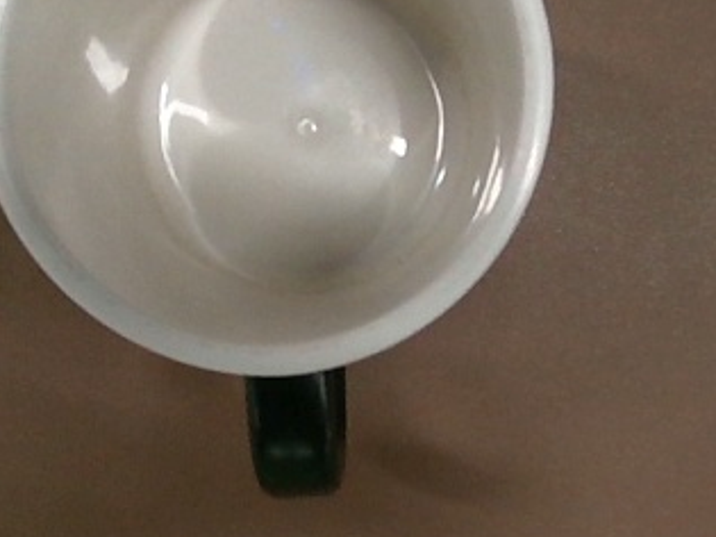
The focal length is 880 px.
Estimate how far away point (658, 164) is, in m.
0.230
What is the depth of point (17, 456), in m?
0.234
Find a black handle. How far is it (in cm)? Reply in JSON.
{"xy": [294, 412], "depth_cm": 17.9}
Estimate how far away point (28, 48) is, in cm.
16.0
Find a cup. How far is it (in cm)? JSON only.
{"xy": [264, 64], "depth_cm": 22.5}
